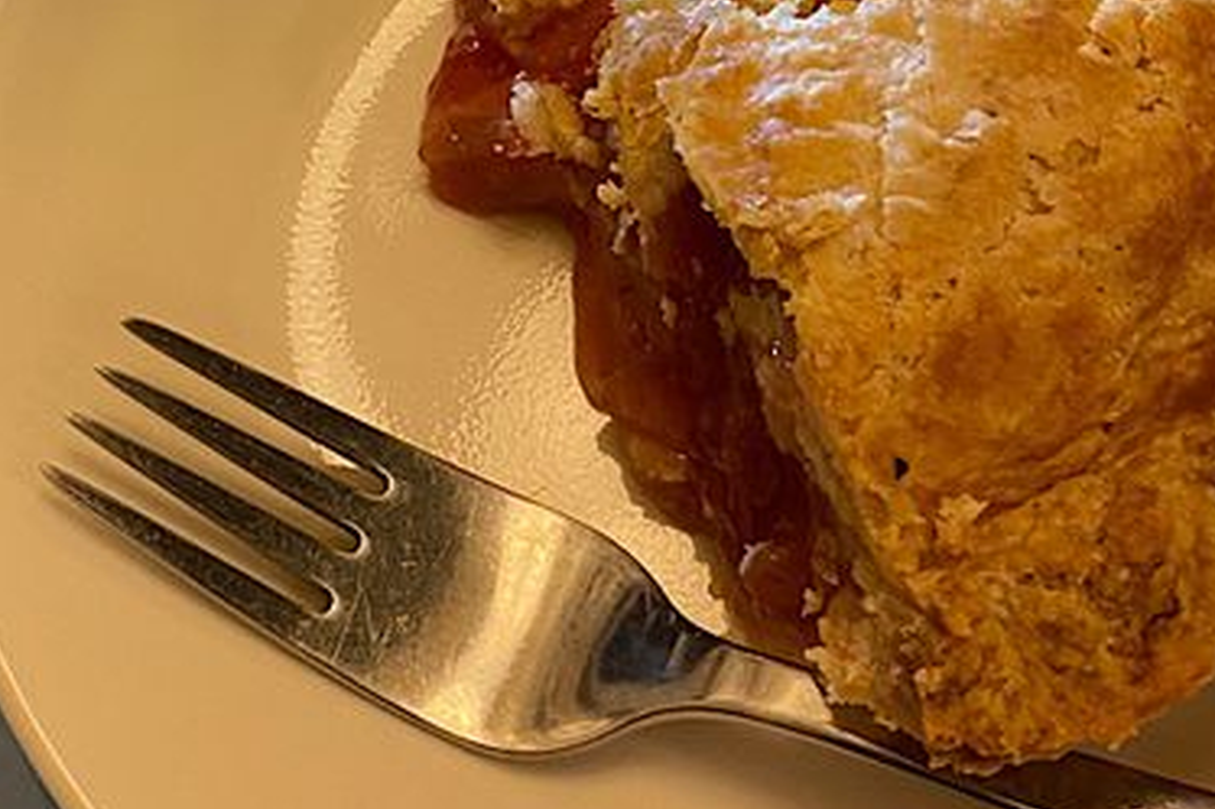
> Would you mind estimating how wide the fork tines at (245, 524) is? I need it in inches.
0.8
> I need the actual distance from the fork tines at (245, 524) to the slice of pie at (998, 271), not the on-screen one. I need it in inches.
2.8
